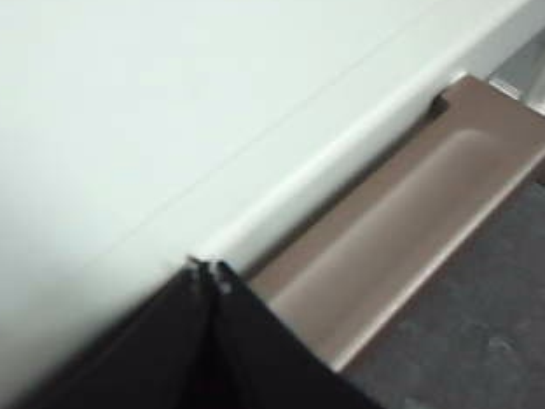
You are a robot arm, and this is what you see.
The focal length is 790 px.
<question>What's the distance to the beige handle near [406, 215] from the camera position? Answer in inches.</question>
<answer>6.5</answer>
<question>what is distance of the point near [210, 277] to the camera
Answer in inches.</question>
<answer>4.8</answer>
<question>How far away does the spot at [344, 154] sit from the point where this was shot? Answer in inches.</question>
<answer>6.3</answer>
<question>What is the distance between the camera and the spot at [392, 228]? Answer in inches.</question>
<answer>6.5</answer>
<question>Which is farther away in this picture, the spot at [441, 338] or the spot at [117, 226]?</question>
<answer>spot at [441, 338]</answer>
<question>How far off is the beige handle near [406, 215] from the point near [210, 277]? Answer in inches.</question>
<answer>2.3</answer>
